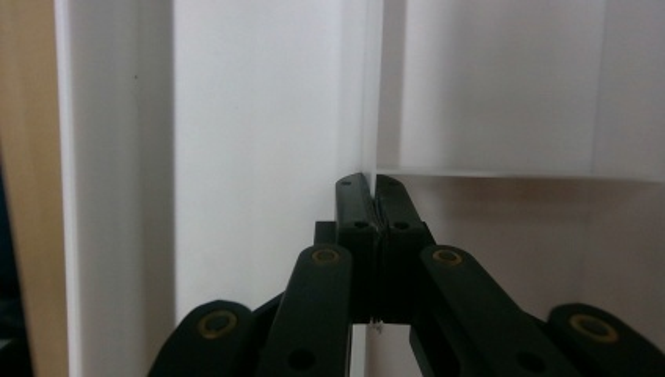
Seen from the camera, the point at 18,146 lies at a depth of 255 mm.
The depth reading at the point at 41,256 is 268 mm.
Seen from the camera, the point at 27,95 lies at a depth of 249 mm.
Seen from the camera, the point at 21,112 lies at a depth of 251 mm.
